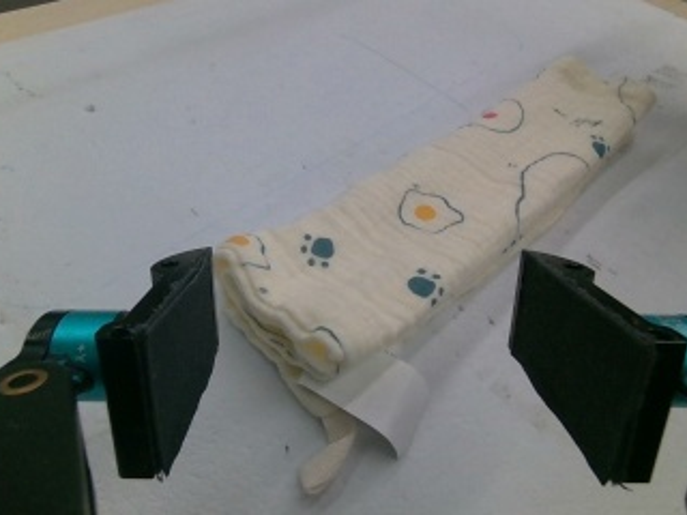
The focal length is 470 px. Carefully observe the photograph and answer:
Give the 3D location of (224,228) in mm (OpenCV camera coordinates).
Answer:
(-57, -14, 219)

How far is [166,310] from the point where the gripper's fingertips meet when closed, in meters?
0.050

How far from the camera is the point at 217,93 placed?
0.932 ft

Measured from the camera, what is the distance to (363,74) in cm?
32.3

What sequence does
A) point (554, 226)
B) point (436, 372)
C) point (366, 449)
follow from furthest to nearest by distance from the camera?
point (554, 226), point (436, 372), point (366, 449)

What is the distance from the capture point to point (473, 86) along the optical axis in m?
0.335

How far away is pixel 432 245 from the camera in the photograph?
19.8 centimetres

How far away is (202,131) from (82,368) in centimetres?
21.0

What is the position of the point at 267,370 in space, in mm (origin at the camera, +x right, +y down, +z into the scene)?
(-30, 44, 179)

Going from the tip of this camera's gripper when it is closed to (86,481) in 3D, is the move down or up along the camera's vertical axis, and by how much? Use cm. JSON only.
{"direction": "down", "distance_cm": 1.6}

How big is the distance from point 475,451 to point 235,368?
9.4 cm

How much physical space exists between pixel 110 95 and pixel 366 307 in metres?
0.210

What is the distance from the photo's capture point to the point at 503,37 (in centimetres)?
39.1

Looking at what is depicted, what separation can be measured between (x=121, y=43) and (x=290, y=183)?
169 mm

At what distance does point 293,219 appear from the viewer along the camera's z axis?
229mm

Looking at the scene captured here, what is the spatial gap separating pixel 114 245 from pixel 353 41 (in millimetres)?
241

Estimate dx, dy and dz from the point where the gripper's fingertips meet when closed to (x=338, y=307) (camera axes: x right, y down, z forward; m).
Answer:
(-0.006, 0.010, 0.050)

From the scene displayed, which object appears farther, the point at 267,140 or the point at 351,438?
the point at 267,140

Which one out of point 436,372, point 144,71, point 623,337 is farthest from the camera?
point 144,71

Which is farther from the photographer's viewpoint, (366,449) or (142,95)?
(142,95)

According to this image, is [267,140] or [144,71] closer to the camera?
[267,140]

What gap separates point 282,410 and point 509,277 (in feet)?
0.413

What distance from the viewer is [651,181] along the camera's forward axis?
0.295m

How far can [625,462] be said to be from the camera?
0.073 meters

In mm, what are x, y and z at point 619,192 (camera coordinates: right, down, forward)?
(163, -39, 283)

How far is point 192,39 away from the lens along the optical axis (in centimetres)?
31.9

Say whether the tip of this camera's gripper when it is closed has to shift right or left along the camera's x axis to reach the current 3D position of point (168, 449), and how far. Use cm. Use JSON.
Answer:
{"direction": "left", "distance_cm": 3.2}
